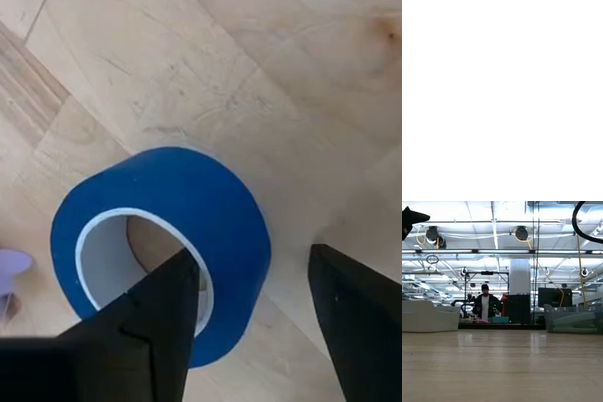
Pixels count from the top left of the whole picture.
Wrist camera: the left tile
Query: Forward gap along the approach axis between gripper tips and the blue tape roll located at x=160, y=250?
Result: 0.011 m
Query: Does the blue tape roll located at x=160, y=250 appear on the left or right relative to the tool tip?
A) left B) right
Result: A) left
